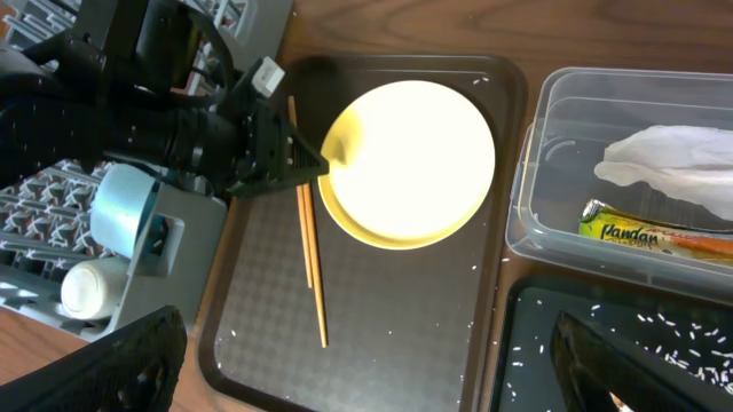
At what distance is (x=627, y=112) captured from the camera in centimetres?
30.1

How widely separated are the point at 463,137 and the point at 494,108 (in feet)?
0.15

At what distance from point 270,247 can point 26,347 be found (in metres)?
0.40

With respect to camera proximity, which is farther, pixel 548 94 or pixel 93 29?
pixel 548 94

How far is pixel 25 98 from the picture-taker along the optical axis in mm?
194

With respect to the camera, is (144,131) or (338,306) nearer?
(144,131)

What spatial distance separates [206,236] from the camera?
1.427 ft

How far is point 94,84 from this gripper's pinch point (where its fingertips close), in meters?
0.24

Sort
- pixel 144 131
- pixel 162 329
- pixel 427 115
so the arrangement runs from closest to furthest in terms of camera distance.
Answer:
pixel 162 329 → pixel 144 131 → pixel 427 115

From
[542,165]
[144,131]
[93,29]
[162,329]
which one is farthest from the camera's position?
[542,165]

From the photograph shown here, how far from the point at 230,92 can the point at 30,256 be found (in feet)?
1.43

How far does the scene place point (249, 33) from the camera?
0.45 meters

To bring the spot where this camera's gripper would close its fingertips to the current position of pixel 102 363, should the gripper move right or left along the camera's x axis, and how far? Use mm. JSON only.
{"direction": "left", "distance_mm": 51}

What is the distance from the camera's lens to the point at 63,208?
1.702ft

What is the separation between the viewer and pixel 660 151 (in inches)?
11.77

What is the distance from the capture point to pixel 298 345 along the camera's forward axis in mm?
389

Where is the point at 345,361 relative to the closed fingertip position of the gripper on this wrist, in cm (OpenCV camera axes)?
(-1.7, 12.1, 27.5)

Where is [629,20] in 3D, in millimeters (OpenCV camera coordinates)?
(270, -187, 373)

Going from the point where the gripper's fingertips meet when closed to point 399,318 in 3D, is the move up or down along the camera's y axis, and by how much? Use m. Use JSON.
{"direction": "down", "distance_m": 0.077}

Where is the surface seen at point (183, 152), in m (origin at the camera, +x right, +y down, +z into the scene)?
(-0.137, -0.039, 0.283)

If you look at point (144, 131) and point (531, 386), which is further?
point (531, 386)

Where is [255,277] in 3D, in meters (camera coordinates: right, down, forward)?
(-0.122, 0.084, 0.424)

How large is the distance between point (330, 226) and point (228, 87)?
0.586 feet

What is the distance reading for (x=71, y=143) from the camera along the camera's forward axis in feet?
0.72

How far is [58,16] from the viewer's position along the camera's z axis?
2.052 ft

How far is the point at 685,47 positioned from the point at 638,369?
42.5 cm

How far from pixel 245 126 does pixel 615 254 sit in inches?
12.10
